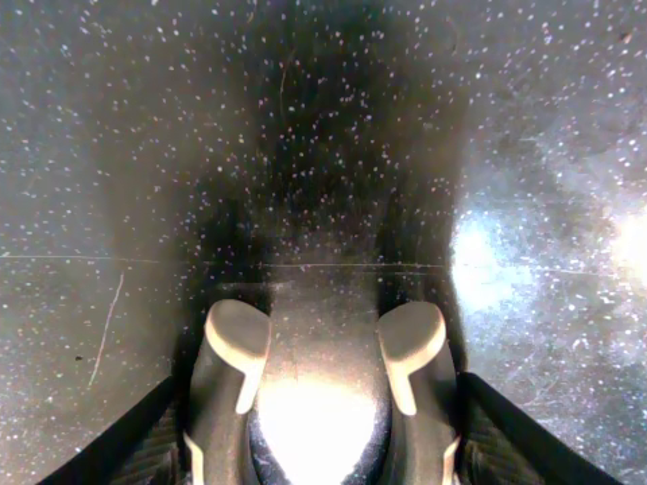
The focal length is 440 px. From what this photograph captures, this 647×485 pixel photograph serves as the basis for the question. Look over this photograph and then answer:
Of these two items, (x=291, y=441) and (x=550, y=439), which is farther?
(x=291, y=441)

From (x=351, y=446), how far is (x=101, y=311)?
0.211ft

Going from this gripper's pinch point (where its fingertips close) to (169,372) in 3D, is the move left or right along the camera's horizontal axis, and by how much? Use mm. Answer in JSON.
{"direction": "left", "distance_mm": 31}

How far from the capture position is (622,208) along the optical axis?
83 millimetres

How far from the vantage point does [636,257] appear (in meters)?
0.09

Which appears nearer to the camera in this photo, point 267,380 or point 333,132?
point 333,132

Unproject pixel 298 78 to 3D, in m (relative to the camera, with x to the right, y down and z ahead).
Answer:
(-0.004, -0.027, 0.071)

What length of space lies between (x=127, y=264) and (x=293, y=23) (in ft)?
0.17

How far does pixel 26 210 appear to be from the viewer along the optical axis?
0.254ft

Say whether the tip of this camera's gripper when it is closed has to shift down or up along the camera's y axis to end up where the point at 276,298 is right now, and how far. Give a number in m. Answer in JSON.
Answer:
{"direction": "up", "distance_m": 0.025}

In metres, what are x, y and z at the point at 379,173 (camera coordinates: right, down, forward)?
(0.010, -0.012, 0.078)

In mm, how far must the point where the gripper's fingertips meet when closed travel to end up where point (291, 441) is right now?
13

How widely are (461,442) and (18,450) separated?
0.329ft

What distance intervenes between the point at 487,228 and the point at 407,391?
0.03 metres

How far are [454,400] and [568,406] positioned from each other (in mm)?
40

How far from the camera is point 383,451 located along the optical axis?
0.10 meters

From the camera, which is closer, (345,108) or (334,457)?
(345,108)

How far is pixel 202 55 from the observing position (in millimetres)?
69

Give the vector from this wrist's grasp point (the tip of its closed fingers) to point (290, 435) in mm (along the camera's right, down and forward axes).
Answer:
(-5, 9, 5)

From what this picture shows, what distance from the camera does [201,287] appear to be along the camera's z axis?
3.34 inches

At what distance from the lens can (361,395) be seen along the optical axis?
0.321 ft

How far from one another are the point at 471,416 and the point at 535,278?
3.0cm

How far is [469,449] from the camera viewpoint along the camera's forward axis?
88 mm

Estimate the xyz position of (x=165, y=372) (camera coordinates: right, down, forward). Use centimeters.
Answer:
(-3.4, 2.8, 9.3)

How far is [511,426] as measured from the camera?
2.98 inches
